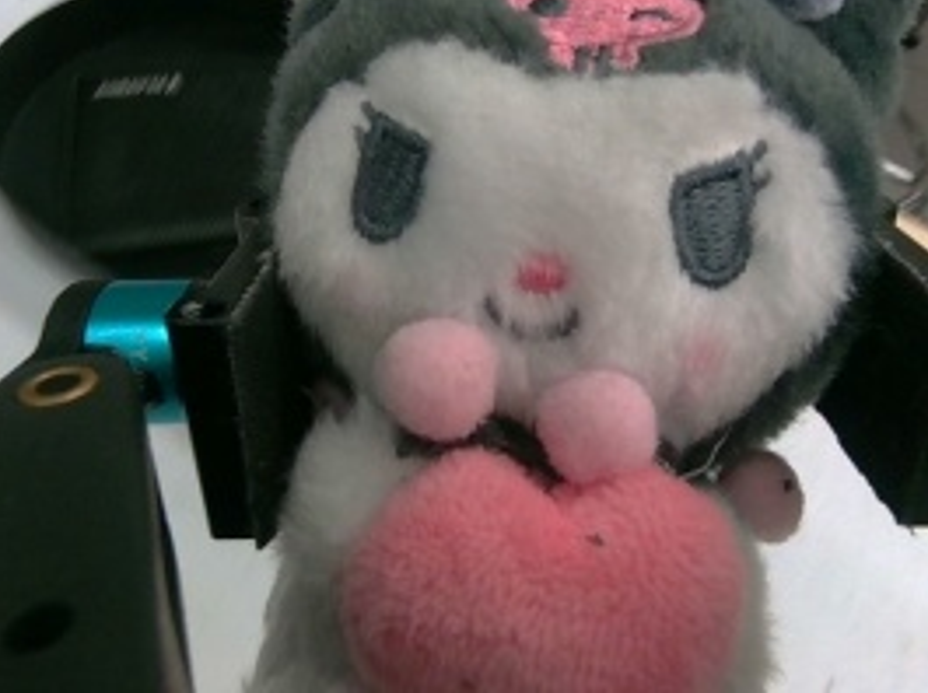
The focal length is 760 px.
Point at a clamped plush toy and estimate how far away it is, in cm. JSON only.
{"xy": [586, 82], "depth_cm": 7.4}
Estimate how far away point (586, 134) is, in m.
0.072
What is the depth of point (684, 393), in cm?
7.5
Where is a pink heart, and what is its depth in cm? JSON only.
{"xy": [527, 589], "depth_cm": 5.9}
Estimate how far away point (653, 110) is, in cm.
7.4
